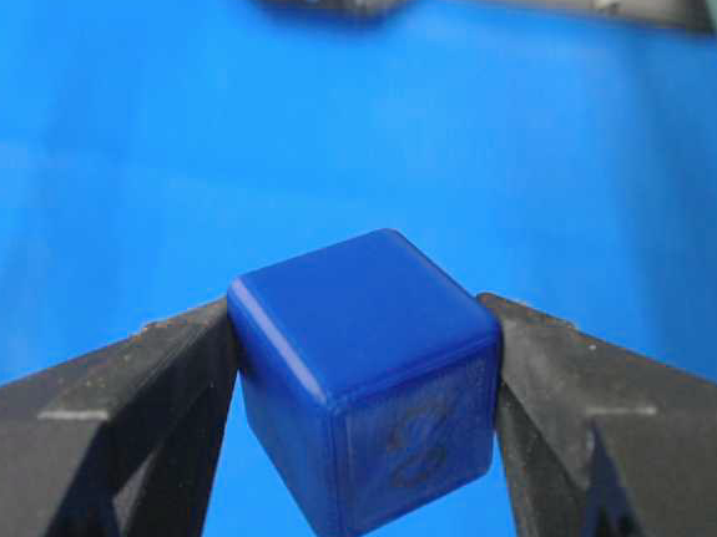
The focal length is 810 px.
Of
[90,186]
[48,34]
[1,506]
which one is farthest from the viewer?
[48,34]

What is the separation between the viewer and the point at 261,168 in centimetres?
55.0

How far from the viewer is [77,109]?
54.7 cm

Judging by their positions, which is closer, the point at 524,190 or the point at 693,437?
the point at 693,437

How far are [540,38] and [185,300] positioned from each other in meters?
0.380

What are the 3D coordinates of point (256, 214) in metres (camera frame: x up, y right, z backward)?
(0.035, -0.067, -0.528)

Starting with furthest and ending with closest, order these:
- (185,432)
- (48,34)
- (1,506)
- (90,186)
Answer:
(48,34) → (90,186) → (185,432) → (1,506)

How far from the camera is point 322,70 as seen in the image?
0.613m

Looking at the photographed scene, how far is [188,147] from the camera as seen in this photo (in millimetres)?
548

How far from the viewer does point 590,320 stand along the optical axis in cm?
53.0

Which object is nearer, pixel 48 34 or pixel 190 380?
pixel 190 380

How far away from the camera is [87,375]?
0.102m

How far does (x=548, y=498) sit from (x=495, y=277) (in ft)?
1.391

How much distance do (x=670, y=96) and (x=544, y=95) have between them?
11.2 centimetres

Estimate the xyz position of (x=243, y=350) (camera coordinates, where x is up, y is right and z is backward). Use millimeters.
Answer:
(-14, -20, -142)

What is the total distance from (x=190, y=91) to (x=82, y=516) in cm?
52.8

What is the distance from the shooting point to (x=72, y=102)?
1.800 ft

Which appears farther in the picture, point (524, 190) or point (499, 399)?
point (524, 190)

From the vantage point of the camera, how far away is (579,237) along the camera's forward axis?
56.5cm

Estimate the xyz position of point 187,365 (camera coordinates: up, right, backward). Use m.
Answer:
(-0.014, -0.024, -0.113)

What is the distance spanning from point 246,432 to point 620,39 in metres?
0.472

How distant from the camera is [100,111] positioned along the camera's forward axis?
55.0cm

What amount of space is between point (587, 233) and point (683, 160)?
0.121m
